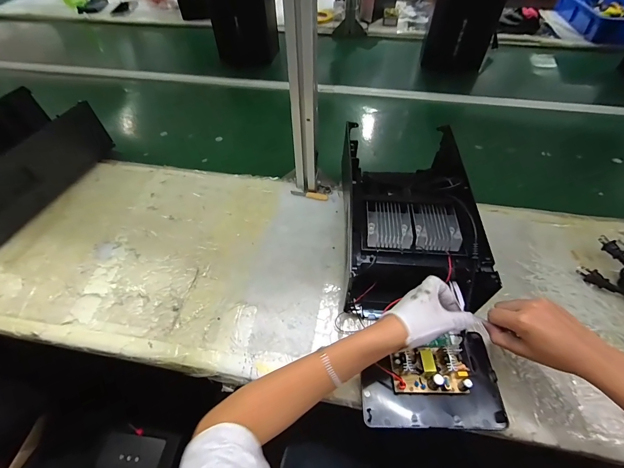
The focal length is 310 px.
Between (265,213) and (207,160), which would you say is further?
(207,160)

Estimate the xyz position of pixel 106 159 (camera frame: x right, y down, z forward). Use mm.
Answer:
(-500, -181, 753)

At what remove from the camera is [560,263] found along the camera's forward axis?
55.3 cm

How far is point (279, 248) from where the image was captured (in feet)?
1.945

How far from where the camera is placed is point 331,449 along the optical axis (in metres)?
0.575

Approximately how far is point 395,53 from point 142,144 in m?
0.976

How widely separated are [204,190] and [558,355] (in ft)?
2.159

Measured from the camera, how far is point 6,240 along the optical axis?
24.34 inches

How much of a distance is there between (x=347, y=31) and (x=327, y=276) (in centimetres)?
105.8

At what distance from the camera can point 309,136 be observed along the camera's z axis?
1.847ft

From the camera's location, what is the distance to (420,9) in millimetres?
1258

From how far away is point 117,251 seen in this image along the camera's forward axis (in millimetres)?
595

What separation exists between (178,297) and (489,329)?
48.6 cm

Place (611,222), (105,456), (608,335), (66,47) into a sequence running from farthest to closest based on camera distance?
(66,47) > (105,456) > (611,222) > (608,335)

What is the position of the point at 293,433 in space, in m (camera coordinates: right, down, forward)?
(-0.036, 0.391, 0.606)

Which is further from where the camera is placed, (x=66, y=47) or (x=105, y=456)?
(x=66, y=47)

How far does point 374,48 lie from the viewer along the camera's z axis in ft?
3.963

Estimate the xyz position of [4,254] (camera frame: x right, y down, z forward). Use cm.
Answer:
(-59.7, 4.0, 60.1)

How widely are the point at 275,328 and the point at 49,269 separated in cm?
44.6

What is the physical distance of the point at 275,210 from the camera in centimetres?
64.4

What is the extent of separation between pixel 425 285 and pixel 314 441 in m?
0.404

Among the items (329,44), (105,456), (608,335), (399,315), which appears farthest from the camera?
(329,44)

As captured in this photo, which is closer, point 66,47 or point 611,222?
point 611,222
